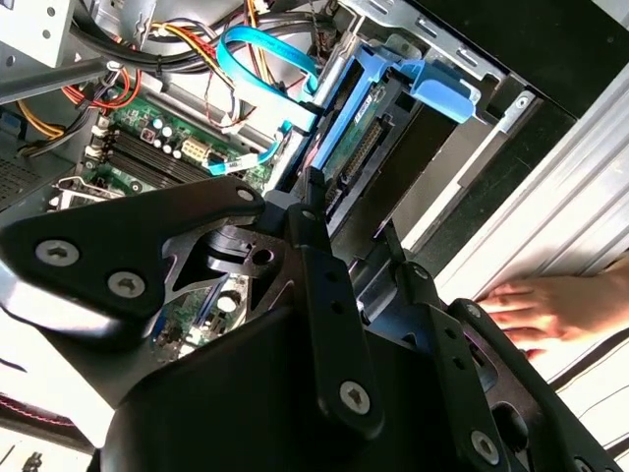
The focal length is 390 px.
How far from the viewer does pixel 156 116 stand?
0.33m

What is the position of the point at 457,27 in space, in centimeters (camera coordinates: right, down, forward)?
(5.8, -8.3, 15.5)

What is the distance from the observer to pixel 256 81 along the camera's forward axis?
160 millimetres

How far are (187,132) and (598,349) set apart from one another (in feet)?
1.96

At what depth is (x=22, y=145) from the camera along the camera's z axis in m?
0.35

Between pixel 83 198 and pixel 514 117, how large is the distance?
360 mm

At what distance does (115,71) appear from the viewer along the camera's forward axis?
0.30 m

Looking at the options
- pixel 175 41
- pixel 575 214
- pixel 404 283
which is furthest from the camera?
pixel 575 214

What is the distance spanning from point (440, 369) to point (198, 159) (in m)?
0.30

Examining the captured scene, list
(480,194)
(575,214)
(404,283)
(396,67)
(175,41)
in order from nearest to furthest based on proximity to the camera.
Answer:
(404,283) → (396,67) → (480,194) → (175,41) → (575,214)

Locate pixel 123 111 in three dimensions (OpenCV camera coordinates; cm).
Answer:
(-16.2, -10.5, 33.0)

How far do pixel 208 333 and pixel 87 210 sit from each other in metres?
0.40

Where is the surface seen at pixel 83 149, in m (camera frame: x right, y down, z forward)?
(-0.213, -0.078, 0.357)

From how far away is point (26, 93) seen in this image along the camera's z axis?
21.6 centimetres

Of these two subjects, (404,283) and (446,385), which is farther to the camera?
(404,283)

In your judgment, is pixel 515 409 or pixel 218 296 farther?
pixel 218 296

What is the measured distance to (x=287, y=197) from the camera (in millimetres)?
133

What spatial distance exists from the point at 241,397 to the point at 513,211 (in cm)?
39.2

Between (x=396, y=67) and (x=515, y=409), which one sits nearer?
(x=515, y=409)

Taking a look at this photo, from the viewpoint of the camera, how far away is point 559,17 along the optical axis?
153 millimetres

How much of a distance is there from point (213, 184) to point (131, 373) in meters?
0.06

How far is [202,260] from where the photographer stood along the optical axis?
108 mm

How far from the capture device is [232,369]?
0.07 meters
